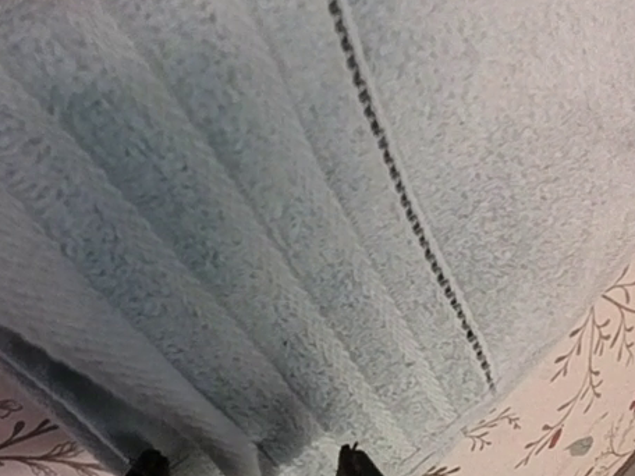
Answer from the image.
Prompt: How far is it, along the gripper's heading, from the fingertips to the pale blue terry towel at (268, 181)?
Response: 17 mm

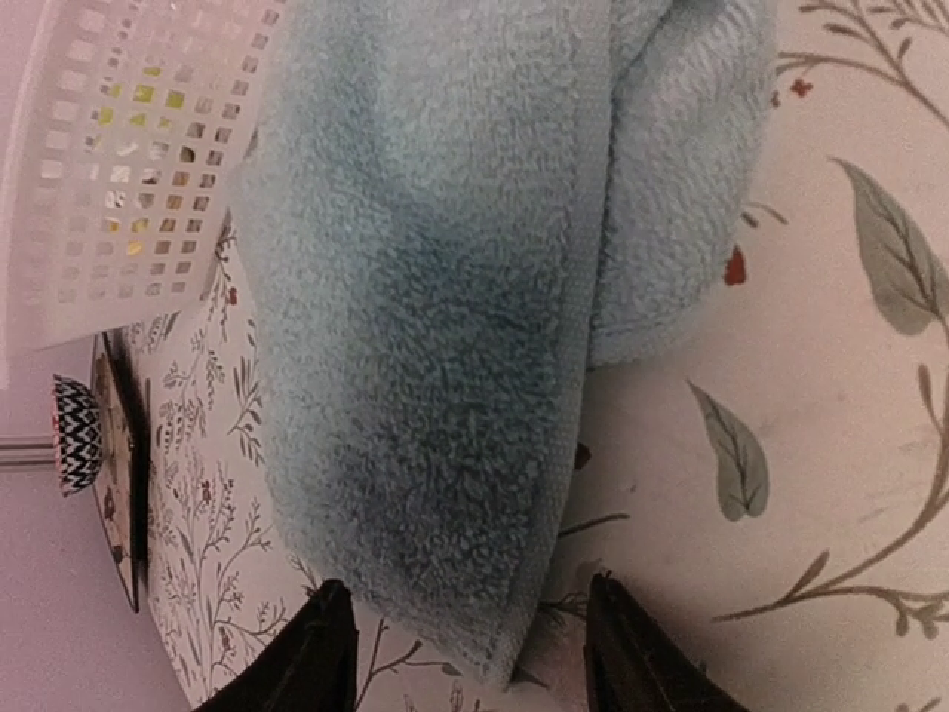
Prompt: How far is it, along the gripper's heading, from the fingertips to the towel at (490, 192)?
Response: 34 mm

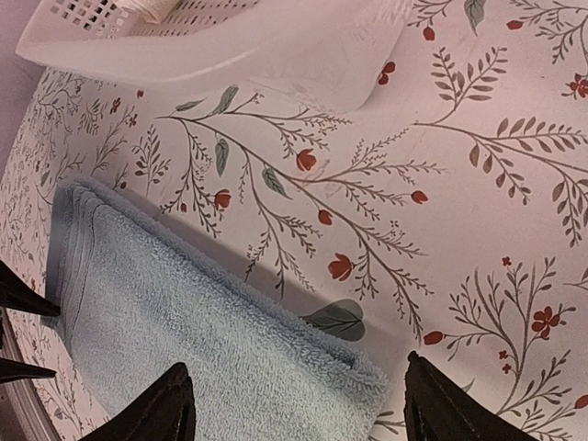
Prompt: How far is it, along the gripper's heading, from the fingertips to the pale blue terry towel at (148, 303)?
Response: 70 mm

